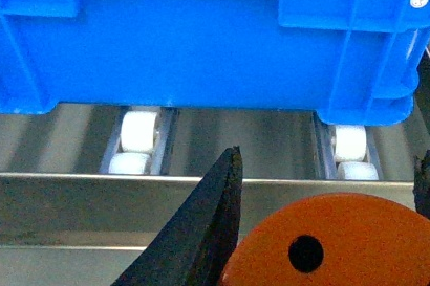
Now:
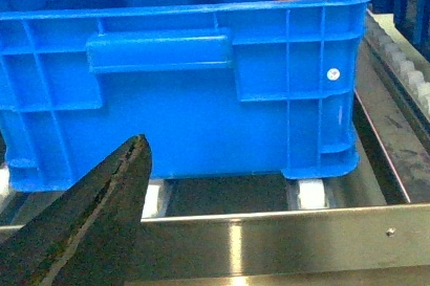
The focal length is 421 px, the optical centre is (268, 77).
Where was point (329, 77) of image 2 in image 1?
[413, 3]
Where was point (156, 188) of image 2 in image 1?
[152, 116]
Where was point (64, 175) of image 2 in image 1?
[27, 94]
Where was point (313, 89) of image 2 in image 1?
[384, 17]
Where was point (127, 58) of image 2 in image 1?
out of view
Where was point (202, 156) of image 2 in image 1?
[217, 88]
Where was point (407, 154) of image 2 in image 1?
out of view
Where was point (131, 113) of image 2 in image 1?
[120, 27]
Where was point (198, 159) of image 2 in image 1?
[211, 91]
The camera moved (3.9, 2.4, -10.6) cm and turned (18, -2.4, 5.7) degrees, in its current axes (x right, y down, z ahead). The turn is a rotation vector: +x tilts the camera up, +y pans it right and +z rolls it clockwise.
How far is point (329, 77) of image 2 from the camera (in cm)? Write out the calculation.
In image 1: (413, 3)
Lens distortion: small
With the camera's turn undone = (413, 3) rotated by (-18, 2.4, -5.7) degrees = (430, 121)
Disparity in x = 430 - 329 = 101 px
Pixels from centre = 430 - 268 = 162 px
Depth = (focal length * move right - pixels from centre * move ahead) / disparity = (421 * 3.9 - 162 * (-10.6)) / 101 = (1641.9 - (-1717.2)) / 101 = 3359.1 / 101 = 33.3 cm
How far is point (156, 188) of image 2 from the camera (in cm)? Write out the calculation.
In image 1: (152, 116)
Lens distortion: small
With the camera's turn undone = (152, 116) rotated by (-18, 2.4, -5.7) degrees = (173, 269)
Disparity in y = 269 - 188 = 81 px
Pixels from centre = 269 - 77 = 192 px
Depth = (focal length * move down - pixels from centre * move ahead) / disparity = (421 * 2.4 - 192 * (-10.6)) / 81 = (1010.4 - (-2035.2)) / 81 = 3045.6 / 81 = 37.6 cm
